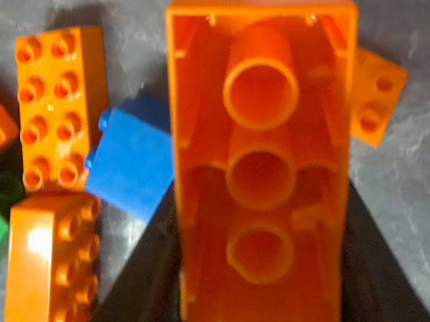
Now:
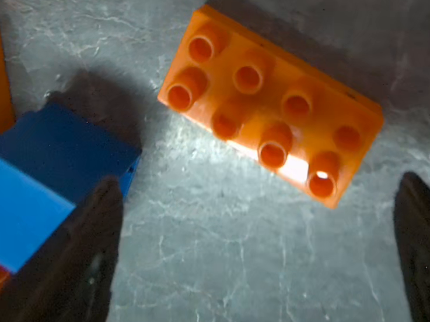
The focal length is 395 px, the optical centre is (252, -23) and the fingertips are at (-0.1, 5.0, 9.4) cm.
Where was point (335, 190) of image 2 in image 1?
[380, 125]
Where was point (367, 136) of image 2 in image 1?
[398, 86]
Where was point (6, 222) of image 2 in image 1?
[129, 172]
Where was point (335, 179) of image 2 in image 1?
[378, 120]
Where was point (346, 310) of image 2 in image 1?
[393, 246]
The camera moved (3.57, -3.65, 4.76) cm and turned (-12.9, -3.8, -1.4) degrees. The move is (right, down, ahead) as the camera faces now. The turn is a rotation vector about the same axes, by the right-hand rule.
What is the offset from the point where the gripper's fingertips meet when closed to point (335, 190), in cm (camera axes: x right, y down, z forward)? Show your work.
Match in image 1: (380, 125)
Lens distortion: small
Without the rotation = (380, 125) rotated by (12.9, 3.8, 1.4) degrees = (399, 35)
Shift in y = 35 - 190 = -155 px
Pixels from centre = 35 - (-23) = 58 px
Depth = (focal length * move down - pixels from centre * move ahead) / shift = (395 * (-3.65) - 58 * 4.76) / (-155) = (-1441.75 - 276.08) / (-155) = -1717.83 / (-155) = 11.1 cm
Right of the camera ≈ 2.3 cm
Down from the camera ≈ 5.6 cm
From the fingertips = (right, down, depth) - fingertips = (2.3, 5.6, 11.1) - (-0.1, 5.0, 9.4) = (2.4, 0.6, 1.7) cm
If I closed now, would that point be between the fingertips? maybe
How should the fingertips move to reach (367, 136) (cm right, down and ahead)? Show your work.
Match in image 1: (398, 86)
Lens distortion: small
Without the rotation = (398, 86) rotated by (12.9, 3.8, 1.4) degrees = (421, 0)
Shift in y = 0 - 136 = -136 px
Pixels from centre = 0 - (-23) = 23 px
Depth = (focal length * move down - pixels from centre * move ahead) / shift = (395 * (-3.65) - 23 * 4.76) / (-136) = (-1441.75 - 109.48) / (-136) = -1551.23 / (-136) = 11.4 cm
Right of the camera ≈ 3.3 cm
Down from the camera ≈ 4.3 cm
From the fingertips = (right, down, depth) - fingertips = (3.3, 4.3, 11.4) - (-0.1, 5.0, 9.4) = (3.4, -0.7, 2.0) cm
If I closed now, would that point be between the fingertips? no
